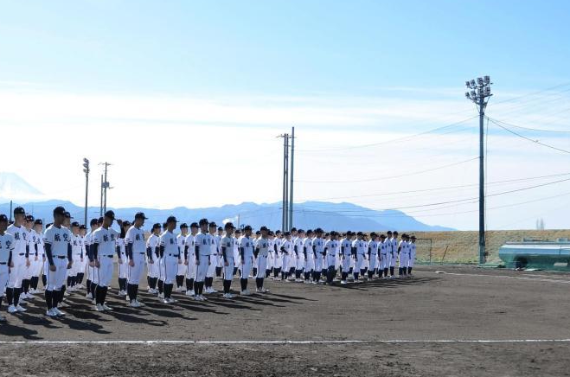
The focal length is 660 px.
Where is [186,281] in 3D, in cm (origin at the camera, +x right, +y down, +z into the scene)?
(-327, 308, 2176)

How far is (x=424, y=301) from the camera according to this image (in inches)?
816

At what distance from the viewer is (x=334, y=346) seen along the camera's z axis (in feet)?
37.7

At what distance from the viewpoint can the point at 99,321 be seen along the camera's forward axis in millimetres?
13979

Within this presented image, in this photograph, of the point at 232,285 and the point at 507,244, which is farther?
the point at 507,244

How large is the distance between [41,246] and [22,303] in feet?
6.88

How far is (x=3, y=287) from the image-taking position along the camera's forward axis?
1319cm

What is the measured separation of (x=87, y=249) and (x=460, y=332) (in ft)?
27.8

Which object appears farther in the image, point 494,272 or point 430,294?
point 494,272

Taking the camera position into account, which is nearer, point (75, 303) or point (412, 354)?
point (412, 354)

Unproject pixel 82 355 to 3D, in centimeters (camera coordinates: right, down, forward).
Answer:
(-304, 252, 981)

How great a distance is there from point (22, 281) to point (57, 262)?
2.61 meters

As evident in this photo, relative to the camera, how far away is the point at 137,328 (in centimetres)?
1302

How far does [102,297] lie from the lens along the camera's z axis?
15.9m

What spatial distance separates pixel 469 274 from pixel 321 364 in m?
29.2

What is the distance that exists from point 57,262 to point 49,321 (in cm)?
136

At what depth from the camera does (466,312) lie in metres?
17.7

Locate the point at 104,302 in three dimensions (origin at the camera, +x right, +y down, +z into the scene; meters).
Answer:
(-4.48, 2.82, 16.17)

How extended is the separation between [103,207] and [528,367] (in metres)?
64.6

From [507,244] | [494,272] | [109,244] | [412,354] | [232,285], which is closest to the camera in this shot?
[412,354]

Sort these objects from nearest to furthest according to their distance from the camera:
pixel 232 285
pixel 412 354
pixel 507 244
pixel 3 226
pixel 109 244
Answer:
1. pixel 412 354
2. pixel 3 226
3. pixel 109 244
4. pixel 232 285
5. pixel 507 244

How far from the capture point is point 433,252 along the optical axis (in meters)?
78.1

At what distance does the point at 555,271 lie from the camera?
41.9 meters
